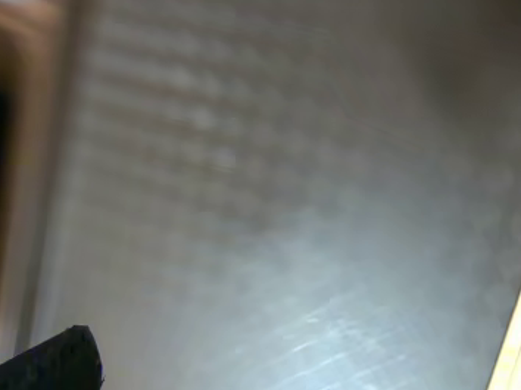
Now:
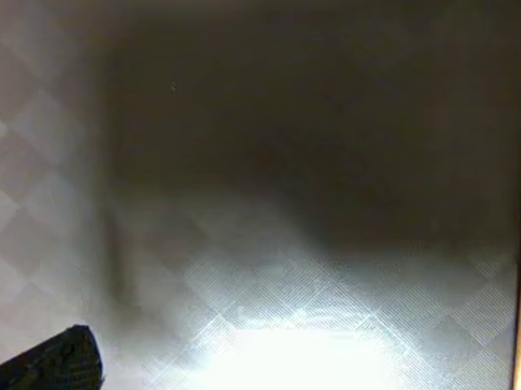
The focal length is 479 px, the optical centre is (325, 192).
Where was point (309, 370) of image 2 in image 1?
[413, 266]
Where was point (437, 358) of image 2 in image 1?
[480, 280]
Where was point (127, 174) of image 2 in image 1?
[359, 146]
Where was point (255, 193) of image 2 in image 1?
[415, 171]
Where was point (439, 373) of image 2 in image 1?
[478, 288]
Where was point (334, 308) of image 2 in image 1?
[435, 238]
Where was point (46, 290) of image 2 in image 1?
[304, 189]
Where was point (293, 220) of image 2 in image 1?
[429, 189]
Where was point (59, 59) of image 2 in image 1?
[347, 89]
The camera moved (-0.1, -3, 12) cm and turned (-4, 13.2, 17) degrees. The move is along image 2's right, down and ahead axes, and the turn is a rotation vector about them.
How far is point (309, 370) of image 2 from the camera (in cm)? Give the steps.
Match in image 1: (413, 266)
Lens distortion: small
Without the rotation = (413, 266) rotated by (4, -13.2, -17) degrees = (315, 219)
Parallax in y = 219 − 370 = -151 px
Pixels from centre = 219 − 192 = 27 px
Depth = (focal length × move down − pixels from centre × move ahead) / parallax = (479 × (-3) − 27 × 12) / (-151) = (-1437 − 324) / (-151) = -1761 / (-151) = 11.7 cm
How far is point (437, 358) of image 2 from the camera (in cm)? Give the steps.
Match in image 1: (480, 280)
Lens distortion: small
Without the rotation = (480, 280) rotated by (4, -13.2, -17) degrees = (378, 212)
Parallax in y = 212 − 358 = -146 px
Pixels from centre = 212 − 192 = 20 px
Depth = (focal length × move down − pixels from centre × move ahead) / parallax = (479 × (-3) − 20 × 12) / (-146) = (-1437 − 240) / (-146) = -1677 / (-146) = 11.5 cm
